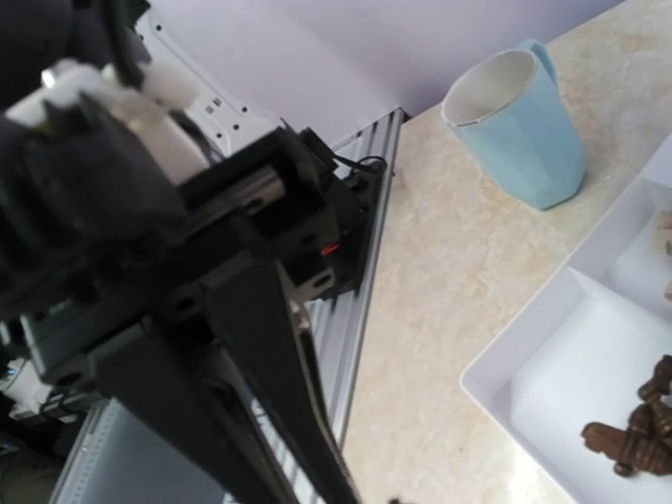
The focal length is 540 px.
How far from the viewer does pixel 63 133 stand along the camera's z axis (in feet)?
0.201

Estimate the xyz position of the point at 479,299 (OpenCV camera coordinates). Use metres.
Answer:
(0.117, 0.037, 0.412)

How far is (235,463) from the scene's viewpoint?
0.127 m

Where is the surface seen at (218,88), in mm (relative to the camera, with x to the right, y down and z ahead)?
(-103, -150, 474)

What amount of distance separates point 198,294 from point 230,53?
668mm

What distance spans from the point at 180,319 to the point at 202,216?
0.094 ft

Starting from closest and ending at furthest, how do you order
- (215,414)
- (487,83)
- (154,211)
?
(154,211), (215,414), (487,83)

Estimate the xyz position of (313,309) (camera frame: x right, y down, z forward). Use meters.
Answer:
(-0.019, 0.061, 0.568)

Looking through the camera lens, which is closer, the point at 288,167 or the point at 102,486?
the point at 288,167

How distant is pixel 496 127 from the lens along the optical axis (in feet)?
1.167

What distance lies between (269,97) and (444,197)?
0.362 metres

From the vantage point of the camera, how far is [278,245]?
0.158 meters

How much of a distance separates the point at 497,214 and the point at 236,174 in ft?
1.180

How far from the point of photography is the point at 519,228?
0.429 metres

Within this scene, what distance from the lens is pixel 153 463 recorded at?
583 millimetres

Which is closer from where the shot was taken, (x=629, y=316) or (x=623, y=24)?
(x=629, y=316)

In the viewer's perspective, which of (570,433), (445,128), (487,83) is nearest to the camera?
(570,433)

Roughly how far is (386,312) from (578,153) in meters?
0.213

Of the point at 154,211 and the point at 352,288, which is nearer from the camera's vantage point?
the point at 154,211

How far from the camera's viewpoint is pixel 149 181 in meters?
0.074

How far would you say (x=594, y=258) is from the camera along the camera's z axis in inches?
13.00

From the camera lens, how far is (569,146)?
0.375m

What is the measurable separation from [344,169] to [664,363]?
51.7cm
